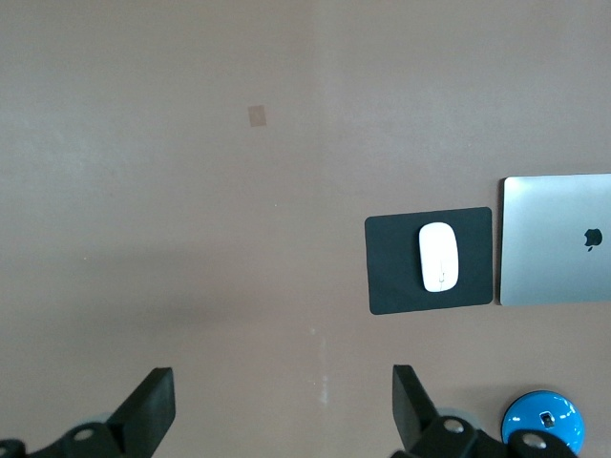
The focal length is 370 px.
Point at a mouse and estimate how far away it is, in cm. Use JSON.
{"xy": [435, 238], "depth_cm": 58.5}
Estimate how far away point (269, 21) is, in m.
0.53
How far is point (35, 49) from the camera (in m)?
0.53
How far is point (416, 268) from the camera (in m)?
0.60
